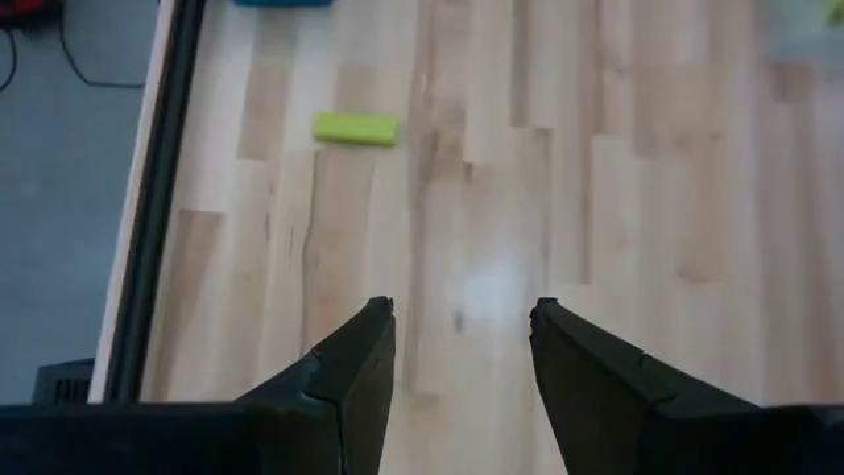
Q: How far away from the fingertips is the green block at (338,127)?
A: ~33.5 centimeters
